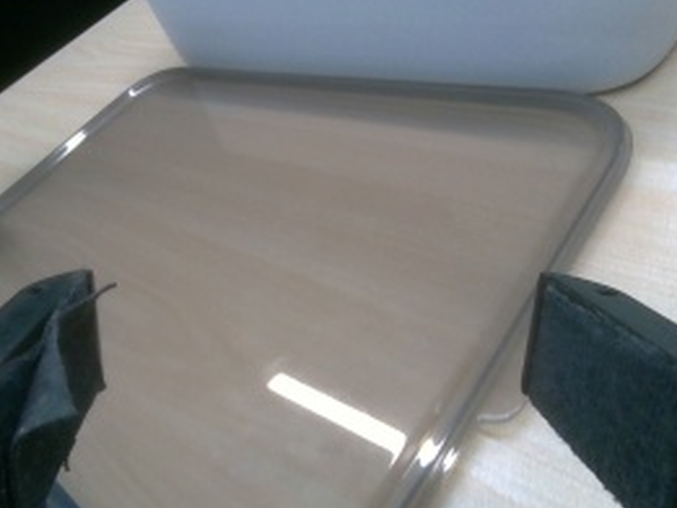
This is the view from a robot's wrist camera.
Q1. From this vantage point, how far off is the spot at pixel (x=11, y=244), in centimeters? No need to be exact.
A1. 30

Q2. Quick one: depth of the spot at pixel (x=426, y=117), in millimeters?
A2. 266

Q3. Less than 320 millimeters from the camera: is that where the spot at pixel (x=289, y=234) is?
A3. Yep

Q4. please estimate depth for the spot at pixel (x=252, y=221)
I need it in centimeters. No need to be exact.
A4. 25

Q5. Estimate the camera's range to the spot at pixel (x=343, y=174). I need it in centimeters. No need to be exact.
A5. 25

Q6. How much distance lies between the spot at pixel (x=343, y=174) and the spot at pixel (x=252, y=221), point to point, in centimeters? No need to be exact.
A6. 5

